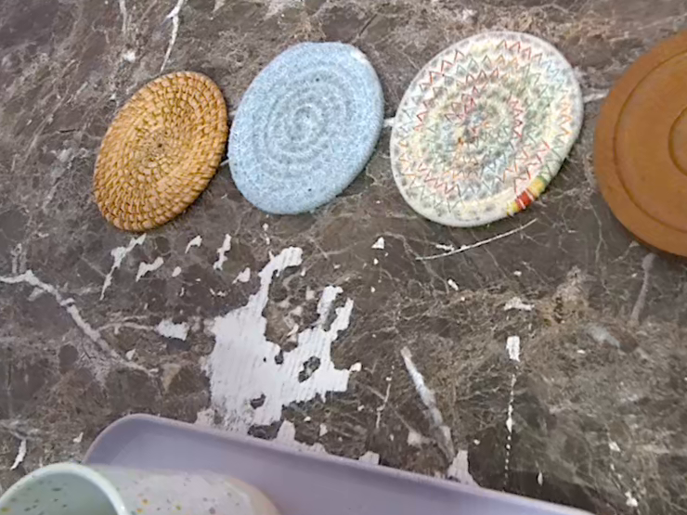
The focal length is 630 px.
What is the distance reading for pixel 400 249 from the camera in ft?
1.090

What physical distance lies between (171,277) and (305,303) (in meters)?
0.101

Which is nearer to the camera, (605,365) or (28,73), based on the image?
(605,365)

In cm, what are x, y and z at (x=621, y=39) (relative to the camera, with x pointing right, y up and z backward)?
(14.1, 10.5, -29.8)

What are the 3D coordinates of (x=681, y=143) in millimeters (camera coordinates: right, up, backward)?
(152, 49, -256)

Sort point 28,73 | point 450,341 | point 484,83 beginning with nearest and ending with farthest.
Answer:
1. point 450,341
2. point 484,83
3. point 28,73

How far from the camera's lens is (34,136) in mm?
544

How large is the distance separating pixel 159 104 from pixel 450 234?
24.3 centimetres

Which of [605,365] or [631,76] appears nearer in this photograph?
[605,365]

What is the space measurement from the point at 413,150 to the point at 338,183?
47 mm

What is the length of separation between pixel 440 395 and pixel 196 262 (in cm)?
18.2

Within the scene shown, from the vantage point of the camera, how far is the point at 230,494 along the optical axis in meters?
0.289

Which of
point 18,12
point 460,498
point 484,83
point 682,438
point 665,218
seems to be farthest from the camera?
point 18,12

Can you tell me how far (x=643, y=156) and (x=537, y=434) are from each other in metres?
0.127

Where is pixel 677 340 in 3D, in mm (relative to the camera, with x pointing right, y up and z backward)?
(140, -33, -238)

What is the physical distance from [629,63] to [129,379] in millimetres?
325

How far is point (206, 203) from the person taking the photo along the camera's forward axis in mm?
423

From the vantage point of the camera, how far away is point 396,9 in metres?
0.390

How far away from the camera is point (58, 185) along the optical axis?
50.8 cm

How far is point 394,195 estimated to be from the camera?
0.346 metres

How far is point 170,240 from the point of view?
0.429 meters

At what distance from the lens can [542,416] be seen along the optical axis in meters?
0.262

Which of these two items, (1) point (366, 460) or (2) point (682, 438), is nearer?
(2) point (682, 438)
